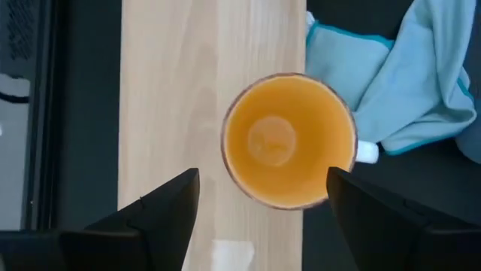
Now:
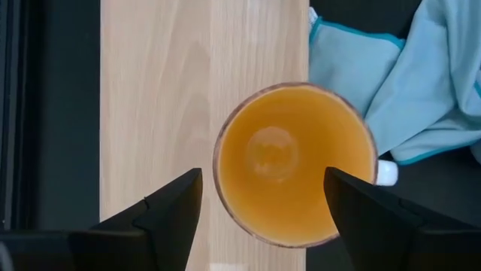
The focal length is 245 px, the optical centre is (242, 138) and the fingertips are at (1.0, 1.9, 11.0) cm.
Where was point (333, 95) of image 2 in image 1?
[321, 84]
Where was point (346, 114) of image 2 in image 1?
[332, 102]
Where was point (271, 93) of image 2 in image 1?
[268, 82]
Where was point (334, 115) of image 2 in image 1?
[322, 103]
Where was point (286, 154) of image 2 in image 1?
[285, 141]
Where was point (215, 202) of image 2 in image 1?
[221, 183]
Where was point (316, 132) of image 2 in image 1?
[308, 118]
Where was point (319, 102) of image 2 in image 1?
[309, 90]
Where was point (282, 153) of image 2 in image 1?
[281, 140]
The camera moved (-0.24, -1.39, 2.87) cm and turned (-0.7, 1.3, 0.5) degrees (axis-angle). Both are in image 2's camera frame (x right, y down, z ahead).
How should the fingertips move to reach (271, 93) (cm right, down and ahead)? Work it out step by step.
Same point in image 1: (268, 82)
Lens distortion: small
Corrected for the turn = (268, 82) rotated by (0.7, -1.3, -0.5) degrees = (262, 79)
Shift in y = 79 − 93 = -14 px
Pixels from centre = 79 − 138 = -59 px
Depth = (focal length × move down − pixels from centre × move ahead) ÷ shift = (245 × (-1.39) − (-59) × 2.87) ÷ (-14) = (-340.55 − (-169.33)) ÷ (-14) = -171.22 ÷ (-14) = 12.2 cm
Right of the camera = (x − centre x) × depth ÷ focal length = (271 − 242) × 12.2 ÷ 245 = 1.4 cm
Down from the camera = (y − centre y) × depth ÷ focal length = (93 − 138) × 12.2 ÷ 245 = -2.2 cm
Offset = (right, down, depth) − fingertips = (1.4, -2.2, 12.2) − (1.0, 1.9, 11.0) = (0.4, -4.1, 1.2) cm
Between the fingers? no
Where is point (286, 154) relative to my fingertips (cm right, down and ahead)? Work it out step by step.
Same point in image 1: (285, 141)
Lens distortion: small
Corrected for the turn = (285, 141) rotated by (0.7, -1.3, -0.5) degrees = (279, 138)
Shift in y = 138 − 154 = -16 px
Pixels from centre = 138 − 138 = 0 px
Depth = (focal length × move down − pixels from centre × move ahead) ÷ shift = (245 × (-1.39) − 0 × 2.87) ÷ (-16) = (-340.55 − 0) ÷ (-16) = -340.55 ÷ (-16) = 21.3 cm
Right of the camera = (x − centre x) × depth ÷ focal length = (286 − 242) × 21.3 ÷ 245 = 3.8 cm
Down from the camera = (y − centre y) × depth ÷ focal length = (154 − 138) × 21.3 ÷ 245 = 1.4 cm
Offset = (right, down, depth) − fingertips = (3.8, 1.4, 21.3) − (1.0, 1.9, 11.0) = (2.8, -0.5, 10.3) cm
Between the fingers? no
